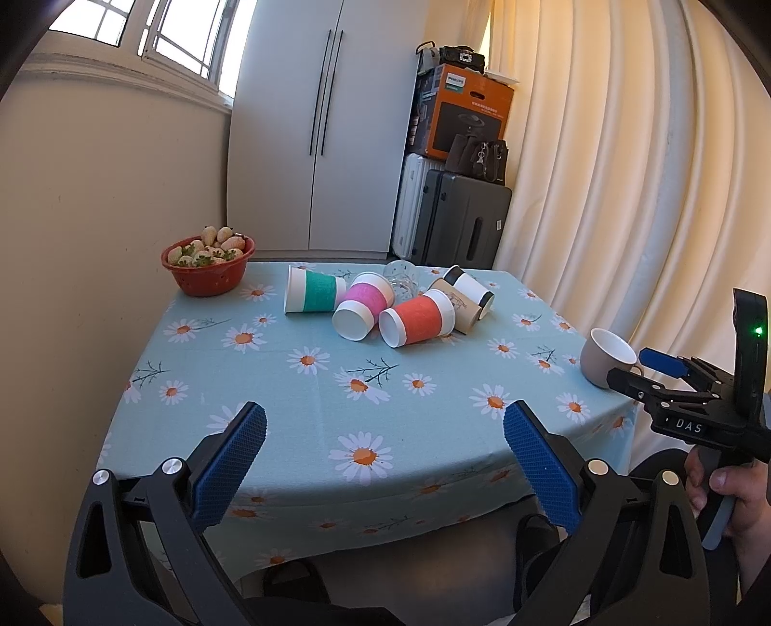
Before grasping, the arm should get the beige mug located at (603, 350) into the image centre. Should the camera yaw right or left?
Right.
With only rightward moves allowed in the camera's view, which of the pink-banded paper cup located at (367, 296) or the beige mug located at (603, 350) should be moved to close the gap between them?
The pink-banded paper cup.
